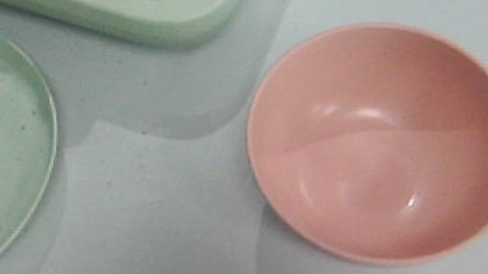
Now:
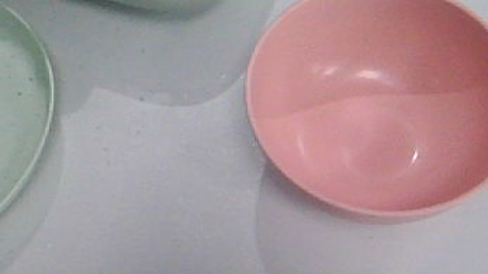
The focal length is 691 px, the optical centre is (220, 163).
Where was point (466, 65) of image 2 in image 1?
[464, 106]
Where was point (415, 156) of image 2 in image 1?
[414, 196]
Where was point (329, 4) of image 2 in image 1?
[329, 44]
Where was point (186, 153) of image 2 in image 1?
[187, 189]
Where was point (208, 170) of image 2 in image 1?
[209, 206]
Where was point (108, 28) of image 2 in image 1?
[110, 60]
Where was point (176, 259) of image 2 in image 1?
out of view
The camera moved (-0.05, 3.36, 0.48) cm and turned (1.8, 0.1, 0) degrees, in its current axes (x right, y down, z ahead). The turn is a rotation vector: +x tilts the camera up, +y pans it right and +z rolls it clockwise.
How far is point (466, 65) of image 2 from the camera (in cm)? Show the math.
In image 1: (464, 106)
Lens distortion: small
Corrected for the turn = (464, 106) rotated by (-1.8, -0.1, 0) degrees = (462, 128)
Parallax in y = 128 - 65 = 63 px
Pixels from centre = 128 - 163 = -35 px
Depth = (focal length × move down - pixels from centre × move ahead) / parallax = (691 × 3.36 - (-35) × 0.48) / 63 = (2321.76 - (-16.8)) / 63 = 2338.56 / 63 = 37.1 cm
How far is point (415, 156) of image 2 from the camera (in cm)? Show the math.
In image 1: (414, 196)
Lens distortion: small
Corrected for the turn = (414, 196) rotated by (-1.8, -0.1, 0) degrees = (413, 218)
Parallax in y = 218 - 156 = 62 px
Pixels from centre = 218 - 163 = 55 px
Depth = (focal length × move down - pixels from centre × move ahead) / parallax = (691 × 3.36 - 55 × 0.48) / 62 = (2321.76 - 26.4) / 62 = 2295.36 / 62 = 37.0 cm
